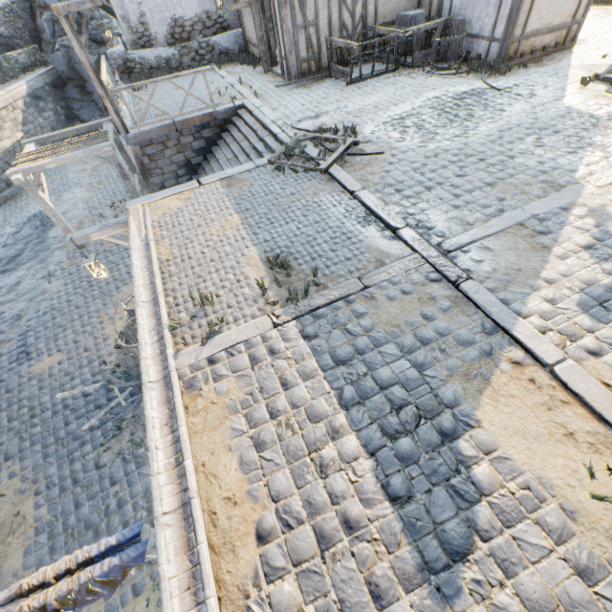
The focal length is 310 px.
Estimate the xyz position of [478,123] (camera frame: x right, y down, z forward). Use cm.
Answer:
(413, -436, 732)

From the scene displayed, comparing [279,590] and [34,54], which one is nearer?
[279,590]

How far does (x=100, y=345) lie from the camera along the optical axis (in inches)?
340

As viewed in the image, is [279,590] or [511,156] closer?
[279,590]

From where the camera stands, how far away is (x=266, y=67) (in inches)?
482

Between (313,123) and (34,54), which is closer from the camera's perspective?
(313,123)

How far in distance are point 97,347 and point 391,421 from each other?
28.4 ft

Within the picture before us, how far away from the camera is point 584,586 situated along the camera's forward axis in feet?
7.55

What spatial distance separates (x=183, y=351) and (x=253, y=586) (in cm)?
263

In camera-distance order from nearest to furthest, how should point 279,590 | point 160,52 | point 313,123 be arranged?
point 279,590
point 313,123
point 160,52

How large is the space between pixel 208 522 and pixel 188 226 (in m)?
5.05

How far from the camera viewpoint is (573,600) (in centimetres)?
227

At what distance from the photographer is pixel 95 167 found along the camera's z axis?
16.7 m

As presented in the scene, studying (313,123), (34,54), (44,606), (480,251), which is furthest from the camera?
(34,54)

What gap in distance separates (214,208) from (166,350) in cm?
349

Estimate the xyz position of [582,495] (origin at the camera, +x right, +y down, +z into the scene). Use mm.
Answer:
(2391, 1639, 2643)

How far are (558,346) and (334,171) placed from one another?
16.7 feet

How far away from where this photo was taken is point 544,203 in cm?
516

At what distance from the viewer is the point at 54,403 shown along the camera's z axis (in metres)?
7.64

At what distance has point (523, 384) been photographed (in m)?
3.30

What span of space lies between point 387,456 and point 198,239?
4.80 meters

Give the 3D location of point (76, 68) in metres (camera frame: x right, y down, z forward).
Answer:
(-13.72, -14.17, 18.25)

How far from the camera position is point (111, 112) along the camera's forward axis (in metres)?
9.23
